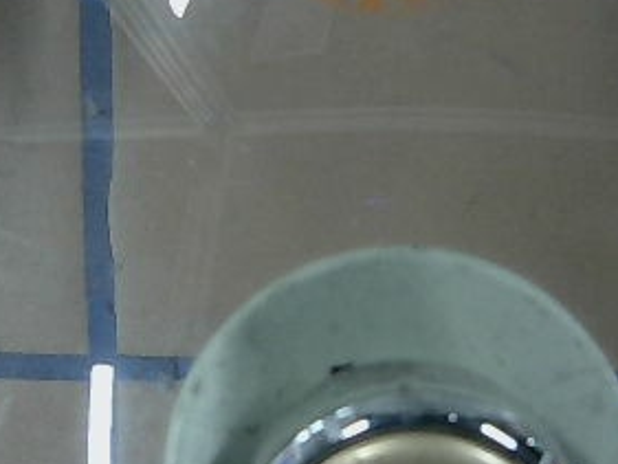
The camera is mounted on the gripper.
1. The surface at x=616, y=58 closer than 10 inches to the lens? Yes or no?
no
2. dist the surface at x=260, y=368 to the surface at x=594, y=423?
~2.0 inches
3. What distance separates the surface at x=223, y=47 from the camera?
~12.3 inches
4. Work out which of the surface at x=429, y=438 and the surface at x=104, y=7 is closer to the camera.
the surface at x=429, y=438
